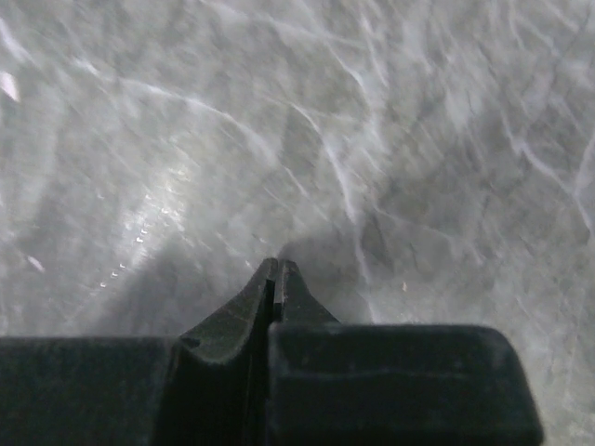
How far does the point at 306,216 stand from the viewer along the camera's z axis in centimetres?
14.5

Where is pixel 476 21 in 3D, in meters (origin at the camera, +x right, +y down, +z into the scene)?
(0.052, -0.059, 0.116)

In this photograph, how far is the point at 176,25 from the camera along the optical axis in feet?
0.444

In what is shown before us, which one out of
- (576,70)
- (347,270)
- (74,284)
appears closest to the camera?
(576,70)

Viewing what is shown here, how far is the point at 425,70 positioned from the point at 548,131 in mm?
41

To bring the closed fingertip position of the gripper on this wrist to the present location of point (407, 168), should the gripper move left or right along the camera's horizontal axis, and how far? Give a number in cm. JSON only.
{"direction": "right", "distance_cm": 4.2}

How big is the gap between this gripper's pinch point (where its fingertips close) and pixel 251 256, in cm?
1.3

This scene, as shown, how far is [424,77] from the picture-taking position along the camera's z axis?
0.123 m

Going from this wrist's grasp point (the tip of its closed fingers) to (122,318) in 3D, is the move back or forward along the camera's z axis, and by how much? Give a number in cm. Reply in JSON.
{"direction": "forward", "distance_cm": 2.7}

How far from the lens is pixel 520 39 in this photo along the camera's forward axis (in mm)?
115

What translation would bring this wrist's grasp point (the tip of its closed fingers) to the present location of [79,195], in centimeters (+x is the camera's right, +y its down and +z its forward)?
(-8.3, -2.9, 1.4)

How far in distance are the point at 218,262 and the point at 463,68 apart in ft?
0.356

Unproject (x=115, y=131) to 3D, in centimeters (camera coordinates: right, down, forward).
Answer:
(-6.9, -3.5, 15.1)

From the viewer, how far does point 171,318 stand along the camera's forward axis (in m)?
0.171

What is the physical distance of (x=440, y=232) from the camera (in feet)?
0.446

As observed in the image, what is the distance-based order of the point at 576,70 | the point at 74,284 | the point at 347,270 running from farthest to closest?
the point at 74,284 > the point at 347,270 > the point at 576,70

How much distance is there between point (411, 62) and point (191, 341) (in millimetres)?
102

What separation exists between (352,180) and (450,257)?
4.2cm

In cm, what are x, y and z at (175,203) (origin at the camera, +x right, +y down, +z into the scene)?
(-4.7, -0.7, 15.5)

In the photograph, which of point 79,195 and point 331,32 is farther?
point 79,195

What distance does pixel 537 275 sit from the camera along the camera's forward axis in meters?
0.133

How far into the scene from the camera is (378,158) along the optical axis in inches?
5.25

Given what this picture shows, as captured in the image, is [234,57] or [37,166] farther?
[37,166]

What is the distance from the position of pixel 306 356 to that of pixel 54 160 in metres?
0.166

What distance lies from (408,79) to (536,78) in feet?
0.120

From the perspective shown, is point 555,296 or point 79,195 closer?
point 555,296

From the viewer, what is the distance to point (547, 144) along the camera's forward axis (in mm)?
121
